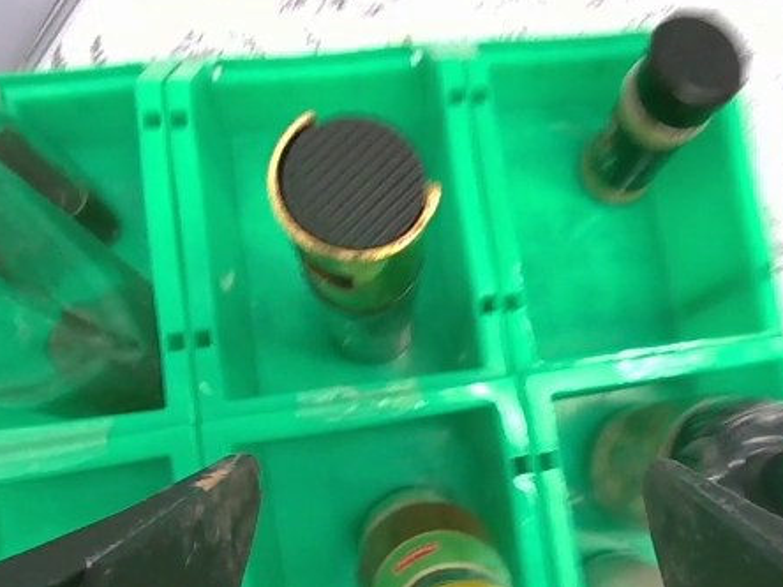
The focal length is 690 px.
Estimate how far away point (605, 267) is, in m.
0.363
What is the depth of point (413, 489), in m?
0.327
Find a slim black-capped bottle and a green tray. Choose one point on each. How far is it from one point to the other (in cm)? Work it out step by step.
Slim black-capped bottle: pixel (688, 76), depth ≈ 26.5 cm
Green tray: pixel (570, 307), depth ≈ 35.8 cm
Difference across the image ≈ 8.4 cm
Depth difference = 35.8 - 26.5 = 9.3 cm
Distance = sqrt(difference across the image^2 + depth difference^2) = sqrt(8.4^2 + 9.3^2) = 12.5 cm
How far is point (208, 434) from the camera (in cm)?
25.1
